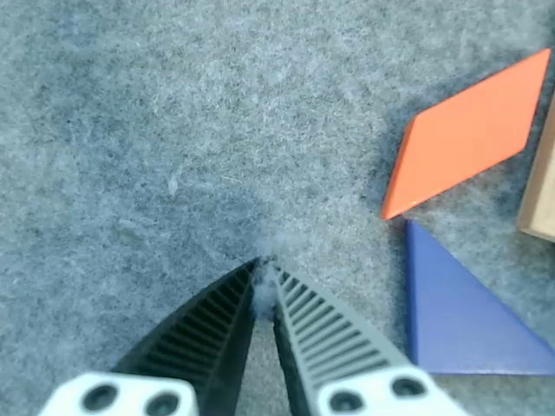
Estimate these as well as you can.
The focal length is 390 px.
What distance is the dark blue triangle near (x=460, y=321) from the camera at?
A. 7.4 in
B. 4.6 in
B
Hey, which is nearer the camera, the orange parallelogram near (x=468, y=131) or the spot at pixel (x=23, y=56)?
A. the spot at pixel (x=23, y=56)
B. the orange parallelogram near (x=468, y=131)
B
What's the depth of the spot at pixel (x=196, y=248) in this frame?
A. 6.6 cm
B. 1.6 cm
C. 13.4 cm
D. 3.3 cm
C
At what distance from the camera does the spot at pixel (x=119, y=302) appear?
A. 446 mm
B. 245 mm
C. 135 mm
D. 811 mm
C
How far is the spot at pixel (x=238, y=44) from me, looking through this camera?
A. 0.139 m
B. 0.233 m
A
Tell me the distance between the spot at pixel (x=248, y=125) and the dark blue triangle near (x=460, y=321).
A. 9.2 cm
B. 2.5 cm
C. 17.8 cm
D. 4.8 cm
A
